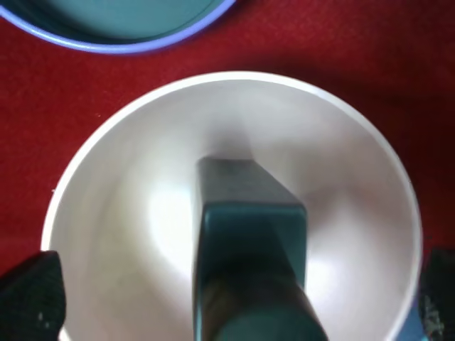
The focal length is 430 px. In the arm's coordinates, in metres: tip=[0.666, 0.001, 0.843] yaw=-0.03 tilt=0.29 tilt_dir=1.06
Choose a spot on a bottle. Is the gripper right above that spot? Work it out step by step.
Bottle: at (249, 242)
Spot straight below the gripper: (243, 277)
Gap right in the picture ≈ 0.004 m
Gap up in the picture ≈ 0.006 m
Picture right, in the arm's axes = (cos(yaw), sin(yaw)) = (cos(-0.03), sin(-0.03)) = (1.000, -0.030)
Picture up, in the arm's axes = (-sin(yaw), cos(yaw)) = (0.030, 1.000)
Move = gap right × picture right + gap up × picture up = 0.004 × (1.000, -0.030) + 0.006 × (0.030, 1.000) = (0.004, 0.006) m
Goal = tip + move = (0.666, 0.001) + (0.004, 0.006) = (0.670, 0.007) m
Length of the move = √(0.004² + 0.006²) = 0.007 m
Lined up (within 0.02 m)? 0.007 < 0.02, so yes
